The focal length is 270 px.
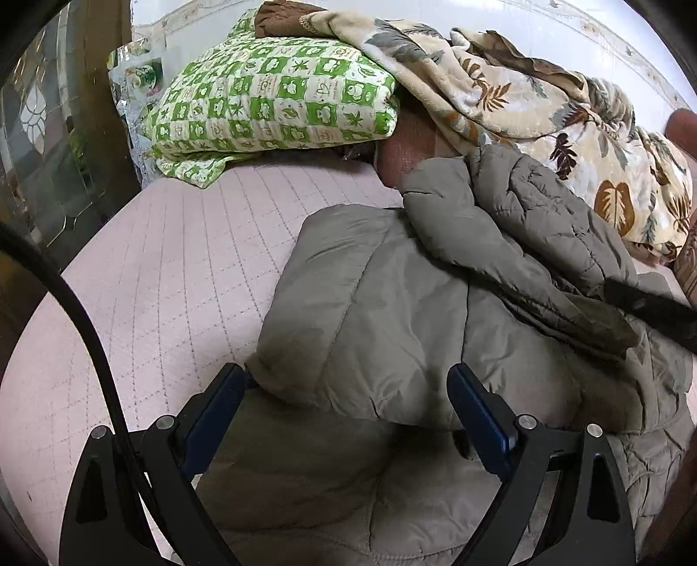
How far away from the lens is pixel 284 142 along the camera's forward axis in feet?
1.221

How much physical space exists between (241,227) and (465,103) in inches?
14.31

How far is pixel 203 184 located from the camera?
0.395 metres

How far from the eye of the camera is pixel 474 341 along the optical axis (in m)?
0.127

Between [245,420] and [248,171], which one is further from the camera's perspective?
[248,171]

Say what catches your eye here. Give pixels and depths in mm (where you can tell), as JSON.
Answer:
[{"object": "grey quilted puffer jacket", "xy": [392, 314], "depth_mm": 144}, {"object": "black cable", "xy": [87, 331]}, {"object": "cream leaf-print blanket", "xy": [545, 100]}, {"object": "green-and-white checked pillow", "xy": [270, 100], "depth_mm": 304}, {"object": "pink quilted bed", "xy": [174, 279], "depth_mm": 260}]

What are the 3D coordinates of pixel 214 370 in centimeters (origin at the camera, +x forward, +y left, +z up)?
(18.8, 10.5, -6.4)

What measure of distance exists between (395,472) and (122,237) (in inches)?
19.38

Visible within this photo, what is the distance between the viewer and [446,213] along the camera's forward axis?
18.0cm

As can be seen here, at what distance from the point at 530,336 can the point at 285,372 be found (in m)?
0.140

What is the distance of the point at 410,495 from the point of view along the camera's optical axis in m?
0.105

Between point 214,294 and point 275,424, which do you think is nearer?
point 275,424

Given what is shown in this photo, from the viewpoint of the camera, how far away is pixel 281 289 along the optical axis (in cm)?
17.6

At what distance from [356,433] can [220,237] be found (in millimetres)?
286

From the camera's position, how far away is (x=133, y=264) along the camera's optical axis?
27.9cm

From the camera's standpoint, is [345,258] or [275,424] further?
[345,258]

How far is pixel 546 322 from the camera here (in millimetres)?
129

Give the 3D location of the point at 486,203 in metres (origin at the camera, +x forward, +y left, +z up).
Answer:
(0.188, -0.113, 0.070)
